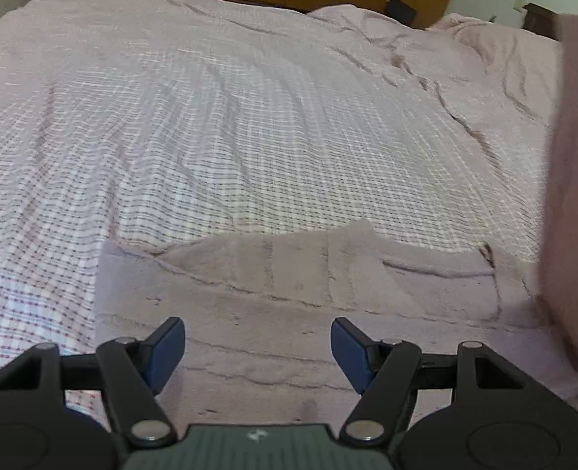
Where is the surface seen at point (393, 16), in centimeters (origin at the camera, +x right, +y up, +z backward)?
(81.7, 162.9, -232.8)

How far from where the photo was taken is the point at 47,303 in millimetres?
185

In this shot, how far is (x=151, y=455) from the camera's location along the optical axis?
0.052 meters

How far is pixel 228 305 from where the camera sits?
0.750 feet

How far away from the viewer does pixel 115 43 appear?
54.8 cm

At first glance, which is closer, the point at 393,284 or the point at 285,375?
the point at 285,375

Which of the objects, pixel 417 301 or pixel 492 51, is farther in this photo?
pixel 492 51

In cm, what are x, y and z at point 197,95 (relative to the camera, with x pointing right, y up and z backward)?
(-11.7, 18.3, -44.4)

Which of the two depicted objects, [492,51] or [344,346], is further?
[492,51]

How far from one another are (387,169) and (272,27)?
70.0cm

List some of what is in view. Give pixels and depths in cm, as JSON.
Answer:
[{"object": "bed", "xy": [204, 129], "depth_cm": 38.4}, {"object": "pink garment", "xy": [302, 307], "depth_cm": 24.6}]

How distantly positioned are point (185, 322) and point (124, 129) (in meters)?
0.239

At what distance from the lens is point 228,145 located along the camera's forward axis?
37.1 centimetres

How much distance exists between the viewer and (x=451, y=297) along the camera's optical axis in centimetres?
30.2

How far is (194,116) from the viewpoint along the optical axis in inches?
15.82

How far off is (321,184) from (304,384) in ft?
0.704

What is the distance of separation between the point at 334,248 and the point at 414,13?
108.61 inches

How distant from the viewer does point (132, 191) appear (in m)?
0.281
